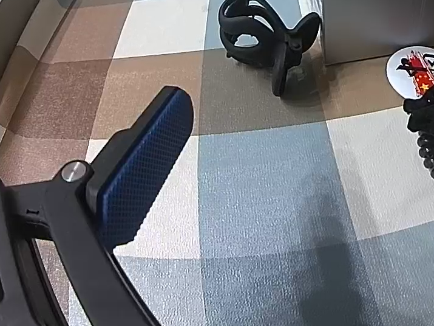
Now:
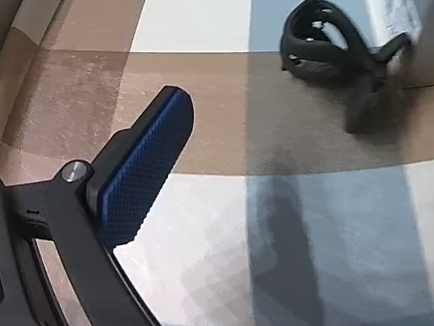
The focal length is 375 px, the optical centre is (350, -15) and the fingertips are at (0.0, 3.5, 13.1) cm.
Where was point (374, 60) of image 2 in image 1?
[289, 34]
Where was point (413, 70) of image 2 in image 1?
[326, 45]
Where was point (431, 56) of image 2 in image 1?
[339, 31]
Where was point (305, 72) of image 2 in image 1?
[239, 50]
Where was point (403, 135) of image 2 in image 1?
[325, 100]
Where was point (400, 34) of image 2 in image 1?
[310, 14]
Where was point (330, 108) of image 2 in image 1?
[264, 83]
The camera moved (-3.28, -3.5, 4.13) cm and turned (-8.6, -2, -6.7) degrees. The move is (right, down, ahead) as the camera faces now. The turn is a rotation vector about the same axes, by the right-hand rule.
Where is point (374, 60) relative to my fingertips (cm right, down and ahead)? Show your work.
Match in image 1: (289, 34)
Lens distortion: small
With the camera's turn undone = (289, 34) rotated by (8.6, 2, 6.7) degrees = (301, -29)
Shift in y = -29 - 60 = -89 px
Pixels from centre = -29 - (-15) = -14 px
Depth = (focal length * move down - pixels from centre * move ahead) / shift = (375 * (-3.5) - (-14) * 4.13) / (-89) = (-1312.5 - (-57.82)) / (-89) = -1254.68 / (-89) = 14.1 cm
Right of the camera = (x - centre x) * depth / focal length = (374 - 350) * 14.1 / 375 = 0.9 cm
Down from the camera = (y - centre y) * depth / focal length = (60 - (-15)) * 14.1 / 375 = 2.8 cm
From the fingertips = (right, down, depth) - fingertips = (0.9, 2.8, 14.1) - (0.0, 3.5, 13.1) = (0.9, -0.7, 1.0) cm
Is that point where the fingertips would close? maybe
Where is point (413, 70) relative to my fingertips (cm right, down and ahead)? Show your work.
Match in image 1: (326, 45)
Lens distortion: small
With the camera's turn undone = (326, 45) rotated by (8.6, 2, 6.7) degrees = (336, -14)
Shift in y = -14 - 70 = -84 px
Pixels from centre = -14 - (-15) = 1 px
Depth = (focal length * move down - pixels from centre * move ahead) / shift = (375 * (-3.5) - 1 * 4.13) / (-84) = (-1312.5 - 4.13) / (-84) = -1316.63 / (-84) = 15.7 cm
Right of the camera = (x - centre x) * depth / focal length = (413 - 350) * 15.7 / 375 = 2.6 cm
Down from the camera = (y - centre y) * depth / focal length = (70 - (-15)) * 15.7 / 375 = 3.6 cm
From the fingertips = (right, down, depth) - fingertips = (2.6, 3.6, 15.7) - (0.0, 3.5, 13.1) = (2.6, 0.1, 2.6) cm
Is that point where the fingertips would close? no
